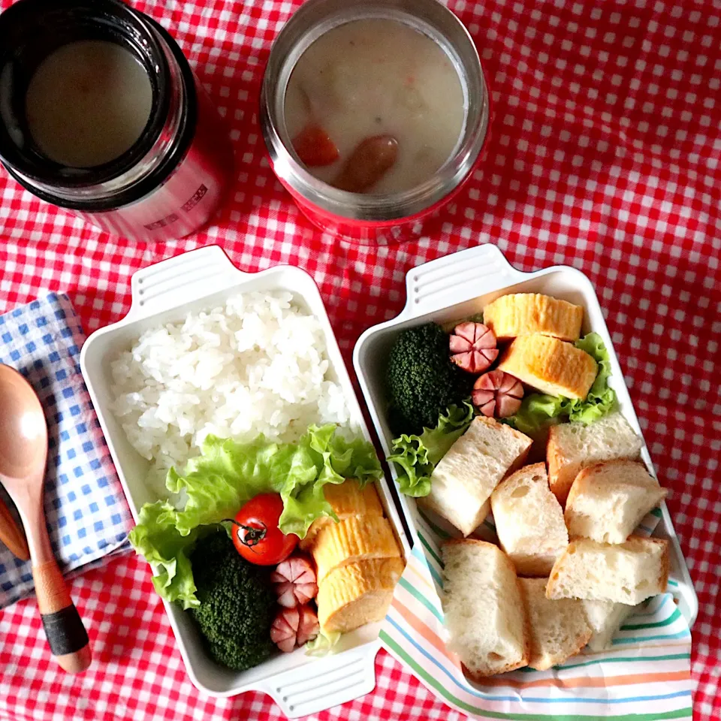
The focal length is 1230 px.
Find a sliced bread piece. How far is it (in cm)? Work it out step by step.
Pixel: (484, 607)
Opposite edges: (467, 538), (499, 672)
Span in the image = sqrt((499 - 467)^2 + (672 - 538)^2) = 138 px
Actual span ≈ 6.0 cm
Depth = focal length * actual span / span in the image = 1230 * 6.0 / 138 = 53.5 cm
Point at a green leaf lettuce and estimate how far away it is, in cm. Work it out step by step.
Pixel: (240, 485)
Opposite edges: (134, 548), (362, 440)
Span in the image = sqrt((362 - 134)^2 + (548 - 440)^2) = 252 px
Actual span ≈ 10.9 cm
Depth = focal length * actual span / span in the image = 1230 * 10.9 / 252 = 53.2 cm
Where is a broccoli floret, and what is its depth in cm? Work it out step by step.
Pixel: (232, 603)
Opposite edges: (212, 534), (248, 668)
Span in the image = sqrt((248 - 212)^2 + (668 - 534)^2) = 139 px
Actual span ≈ 6.1 cm
Depth = focal length * actual span / span in the image = 1230 * 6.1 / 139 = 54.0 cm
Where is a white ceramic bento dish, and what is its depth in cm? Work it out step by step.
Pixel: (467, 299)
Opposite edges: (410, 272), (695, 593)
Span in the image = sqrt((695 - 410)^2 + (593 - 272)^2) = 429 px
Actual span ≈ 19.0 cm
Depth = focal length * actual span / span in the image = 1230 * 19.0 / 429 = 54.5 cm
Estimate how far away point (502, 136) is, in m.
0.589
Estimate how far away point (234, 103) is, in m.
0.592
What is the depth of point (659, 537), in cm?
54.3
